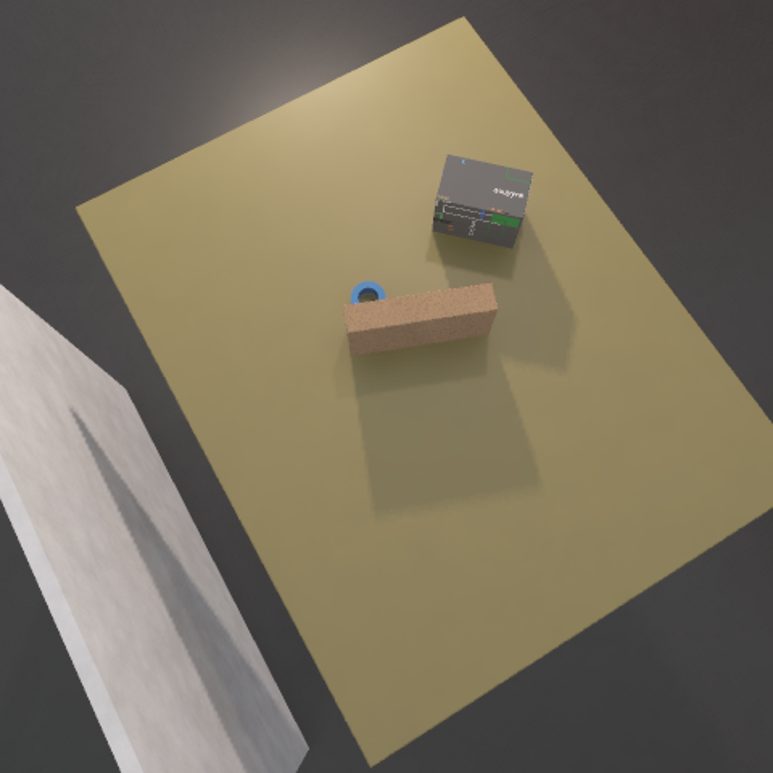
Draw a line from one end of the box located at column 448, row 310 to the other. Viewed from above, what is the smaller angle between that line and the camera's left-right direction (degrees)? 9°
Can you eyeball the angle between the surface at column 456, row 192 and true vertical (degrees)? 90°
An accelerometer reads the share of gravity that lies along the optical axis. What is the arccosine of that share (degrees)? 16°
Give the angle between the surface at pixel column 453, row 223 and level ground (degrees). 90°
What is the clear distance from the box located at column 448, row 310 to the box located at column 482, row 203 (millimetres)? 113 mm
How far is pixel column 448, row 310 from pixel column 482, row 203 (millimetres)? 178 mm
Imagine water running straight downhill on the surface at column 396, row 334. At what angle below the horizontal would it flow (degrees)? 90°
